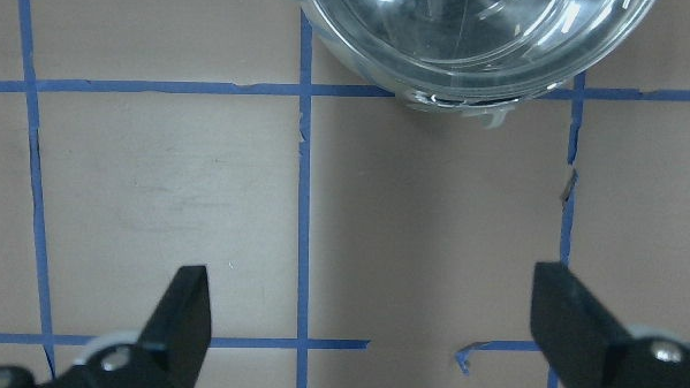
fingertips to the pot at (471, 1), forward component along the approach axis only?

26.9 cm.

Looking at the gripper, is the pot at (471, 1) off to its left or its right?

Right.

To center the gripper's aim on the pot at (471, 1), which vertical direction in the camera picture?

Up.

